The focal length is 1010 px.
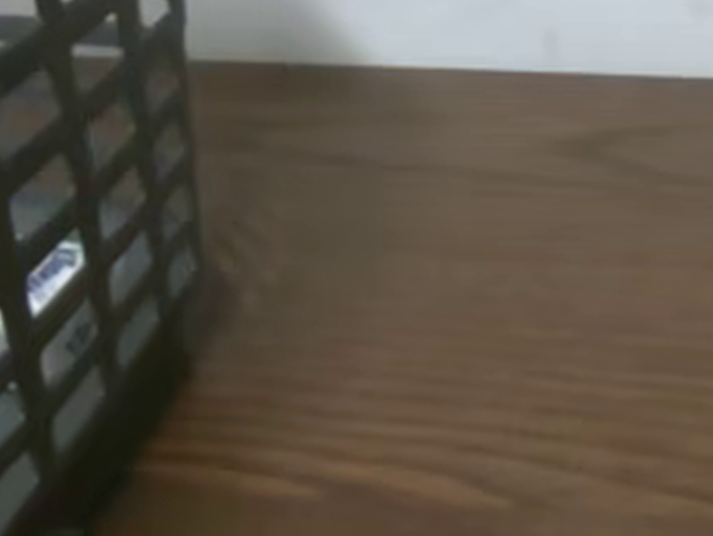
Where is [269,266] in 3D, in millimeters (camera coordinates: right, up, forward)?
(-34, 1, 454)

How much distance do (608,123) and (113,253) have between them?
1.017 feet

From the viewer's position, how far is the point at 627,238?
1.438 ft

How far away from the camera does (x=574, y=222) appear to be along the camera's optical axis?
0.46m

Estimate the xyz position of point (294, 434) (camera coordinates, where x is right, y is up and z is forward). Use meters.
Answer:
(-0.019, -0.057, 0.363)

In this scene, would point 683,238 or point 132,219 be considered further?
point 683,238

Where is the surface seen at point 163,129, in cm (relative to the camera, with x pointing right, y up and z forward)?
(-5.7, 4.3, 33.4)

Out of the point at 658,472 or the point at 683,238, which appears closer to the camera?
the point at 658,472

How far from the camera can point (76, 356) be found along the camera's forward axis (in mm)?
304

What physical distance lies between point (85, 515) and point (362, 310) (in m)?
0.13

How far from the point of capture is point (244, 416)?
1.227 ft

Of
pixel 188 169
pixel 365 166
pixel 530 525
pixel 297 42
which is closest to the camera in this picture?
pixel 530 525

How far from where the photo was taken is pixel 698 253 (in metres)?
0.42

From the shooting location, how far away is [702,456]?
1.068 ft

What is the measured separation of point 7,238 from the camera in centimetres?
25.8

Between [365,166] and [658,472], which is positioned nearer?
[658,472]

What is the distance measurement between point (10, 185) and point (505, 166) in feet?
0.96

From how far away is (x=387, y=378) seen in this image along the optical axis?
0.38 m

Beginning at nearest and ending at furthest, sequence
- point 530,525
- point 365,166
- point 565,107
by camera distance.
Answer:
point 530,525, point 365,166, point 565,107

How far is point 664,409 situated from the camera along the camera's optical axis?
346mm

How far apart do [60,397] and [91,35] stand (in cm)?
9.7

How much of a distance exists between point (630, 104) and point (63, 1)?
14.07 inches

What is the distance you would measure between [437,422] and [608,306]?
9.2cm
